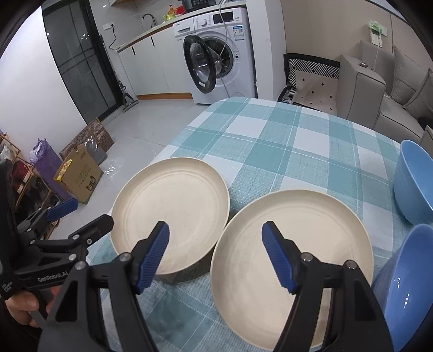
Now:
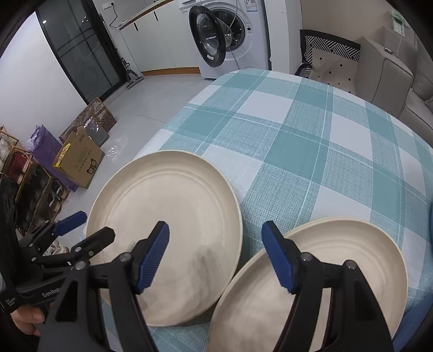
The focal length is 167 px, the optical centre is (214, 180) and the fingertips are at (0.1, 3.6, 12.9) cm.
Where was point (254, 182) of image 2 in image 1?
[237, 176]
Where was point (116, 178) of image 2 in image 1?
[133, 180]
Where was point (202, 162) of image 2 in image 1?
[203, 164]
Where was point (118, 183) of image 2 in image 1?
[134, 185]
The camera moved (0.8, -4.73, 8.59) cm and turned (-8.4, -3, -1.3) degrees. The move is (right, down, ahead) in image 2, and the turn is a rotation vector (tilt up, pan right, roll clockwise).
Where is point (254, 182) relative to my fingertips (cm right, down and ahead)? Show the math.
Same point in image 1: (237, 176)
Lens distortion: small
With the camera's turn undone = (237, 176) rotated by (8.4, 3, 1.3) degrees = (247, 152)
Disparity in y = 152 - 182 = -30 px
Pixels from centre = 152 - 180 = -28 px
Depth = (focal length * move down - pixels from centre * move ahead) / disparity = (167 * (-4.73) - (-28) * 8.59) / (-30) = (-789.91 - (-240.52)) / (-30) = -549.39 / (-30) = 18.3 cm
Right of the camera = (x - centre x) * depth / focal length = (254 - 214) * 18.3 / 167 = 4.4 cm
Down from the camera = (y - centre y) * depth / focal length = (182 - 180) * 18.3 / 167 = 0.2 cm
From the fingertips = (right, down, depth) - fingertips = (4.4, 0.2, 18.3) - (0.1, 3.6, 12.9) = (4.3, -3.4, 5.4) cm
Between the fingers? no
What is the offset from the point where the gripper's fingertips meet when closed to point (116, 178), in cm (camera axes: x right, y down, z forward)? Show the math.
Same point in image 1: (133, 180)
Lens distortion: too large to triangulate
Depth: about 20.2 cm
Right of the camera: about -13.6 cm
Down from the camera: about -0.3 cm
From the fingertips = (right, down, depth) - fingertips = (-13.6, -0.3, 20.2) - (0.1, 3.6, 12.9) = (-13.7, -3.9, 7.3) cm
Between the fingers? no
